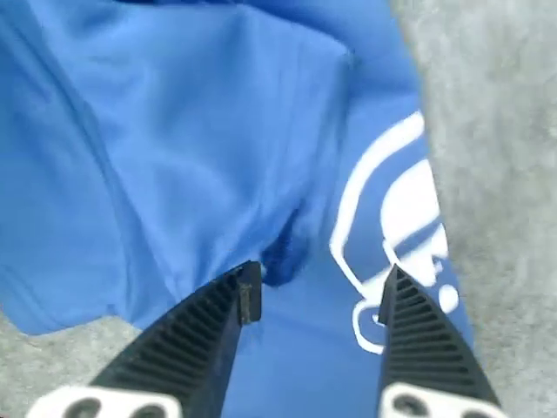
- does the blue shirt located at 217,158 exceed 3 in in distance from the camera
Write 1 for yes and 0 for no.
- 1
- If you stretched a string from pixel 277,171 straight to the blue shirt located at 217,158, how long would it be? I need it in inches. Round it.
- Approximately 1 in.
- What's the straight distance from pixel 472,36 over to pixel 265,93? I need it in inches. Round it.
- Approximately 3 in.
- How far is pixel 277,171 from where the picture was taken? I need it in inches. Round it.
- Approximately 6 in.
